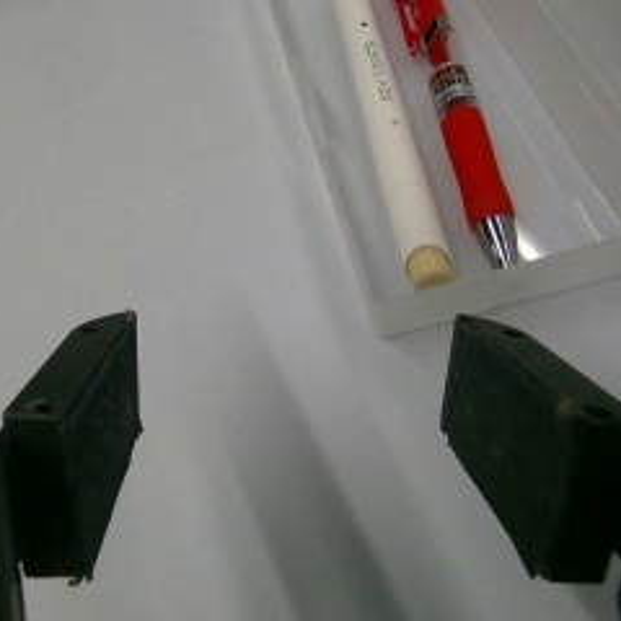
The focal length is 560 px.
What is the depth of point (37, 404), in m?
0.070
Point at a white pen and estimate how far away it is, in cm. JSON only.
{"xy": [389, 128], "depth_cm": 16.3}
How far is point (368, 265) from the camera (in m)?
0.158
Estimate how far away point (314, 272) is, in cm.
16.1
